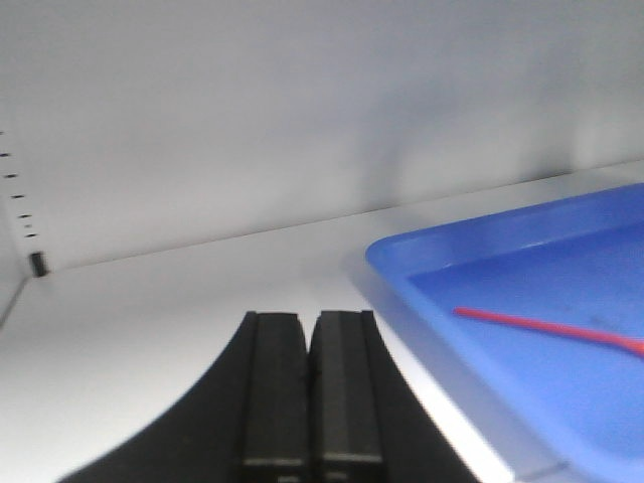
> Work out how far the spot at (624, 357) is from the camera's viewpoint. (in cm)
30.6 centimeters
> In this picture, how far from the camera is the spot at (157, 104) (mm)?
476 millimeters
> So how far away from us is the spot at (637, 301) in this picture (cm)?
36.0 centimeters
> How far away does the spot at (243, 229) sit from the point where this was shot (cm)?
54.6 centimeters
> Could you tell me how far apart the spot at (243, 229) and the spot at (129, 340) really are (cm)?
19.8 centimeters
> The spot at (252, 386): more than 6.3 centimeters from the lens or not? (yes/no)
yes
